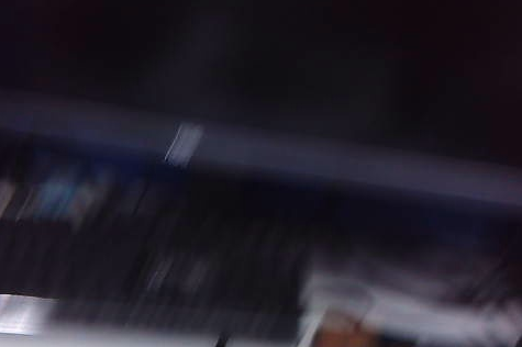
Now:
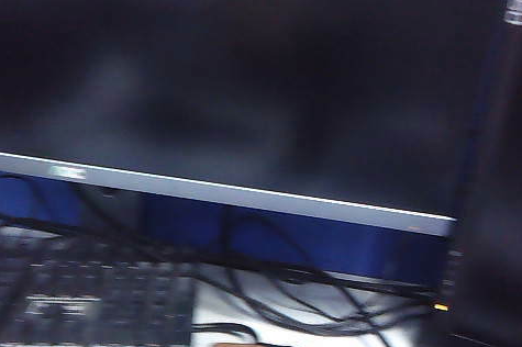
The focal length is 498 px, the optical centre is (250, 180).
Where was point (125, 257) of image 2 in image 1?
[238, 220]
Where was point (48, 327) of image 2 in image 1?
[174, 288]
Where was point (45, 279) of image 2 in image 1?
[166, 241]
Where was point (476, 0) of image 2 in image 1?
out of view
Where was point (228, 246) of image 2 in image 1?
[335, 207]
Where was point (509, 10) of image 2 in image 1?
out of view
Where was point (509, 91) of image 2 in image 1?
out of view
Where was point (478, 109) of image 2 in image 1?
out of view
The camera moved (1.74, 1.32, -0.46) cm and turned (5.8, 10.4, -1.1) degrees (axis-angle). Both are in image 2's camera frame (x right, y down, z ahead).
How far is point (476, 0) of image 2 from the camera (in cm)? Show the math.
Match in image 1: out of view, so can't triangulate
Depth by eye: about 35.0 cm
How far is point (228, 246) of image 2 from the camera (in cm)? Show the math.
Match in image 1: (335, 207)
Lens distortion: small
Corrected for the turn = (335, 207) rotated by (-5.8, -10.4, 1.1) degrees = (243, 258)
Disparity in x = 243 - 228 = 15 px
Pixels from centre = 243 - 250 = -7 px
Depth = (focal length * move right - pixels from centre * move ahead) / disparity = (498 * 1.74 - (-7) * (-0.46)) / 15 = (866.52 - 3.22) / 15 = 863.3 / 15 = 57.6 cm
